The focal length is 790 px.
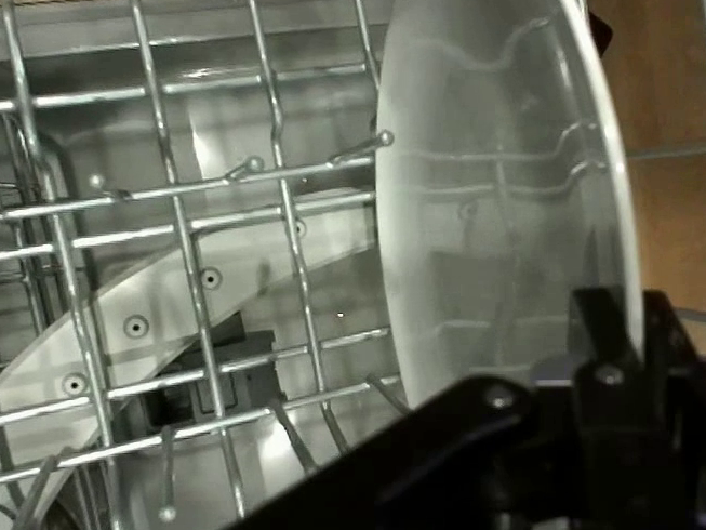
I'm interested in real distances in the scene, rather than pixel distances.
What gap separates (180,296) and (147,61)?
9.6 centimetres

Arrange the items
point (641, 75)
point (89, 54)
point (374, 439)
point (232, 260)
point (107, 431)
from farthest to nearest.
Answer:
point (641, 75) → point (89, 54) → point (232, 260) → point (107, 431) → point (374, 439)

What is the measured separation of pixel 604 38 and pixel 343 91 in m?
0.381

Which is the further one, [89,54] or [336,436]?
[89,54]

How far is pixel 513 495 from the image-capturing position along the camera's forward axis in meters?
0.120

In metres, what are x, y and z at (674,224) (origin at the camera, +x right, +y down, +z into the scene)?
(0.433, -0.055, 1.020)

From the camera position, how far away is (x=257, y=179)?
31.7 centimetres

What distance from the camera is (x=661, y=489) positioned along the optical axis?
88mm

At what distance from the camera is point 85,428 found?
0.334 m

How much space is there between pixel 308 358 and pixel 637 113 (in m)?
0.798

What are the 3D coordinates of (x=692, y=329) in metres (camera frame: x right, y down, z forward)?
(0.462, 0.088, 1.026)

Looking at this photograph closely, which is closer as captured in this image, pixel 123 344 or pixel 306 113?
pixel 123 344

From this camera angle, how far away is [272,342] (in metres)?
0.349

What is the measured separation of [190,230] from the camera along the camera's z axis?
327 mm

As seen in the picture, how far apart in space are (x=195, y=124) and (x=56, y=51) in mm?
114

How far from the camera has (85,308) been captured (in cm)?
32.5

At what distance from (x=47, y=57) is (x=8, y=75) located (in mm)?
37

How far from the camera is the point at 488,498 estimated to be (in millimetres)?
120

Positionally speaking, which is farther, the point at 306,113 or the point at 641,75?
the point at 641,75

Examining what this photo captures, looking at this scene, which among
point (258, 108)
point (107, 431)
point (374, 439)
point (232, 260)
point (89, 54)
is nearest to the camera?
point (374, 439)

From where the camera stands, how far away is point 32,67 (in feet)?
2.114

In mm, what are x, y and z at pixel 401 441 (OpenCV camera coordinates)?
(7, 24, 109)

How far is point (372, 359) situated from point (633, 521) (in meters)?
0.268
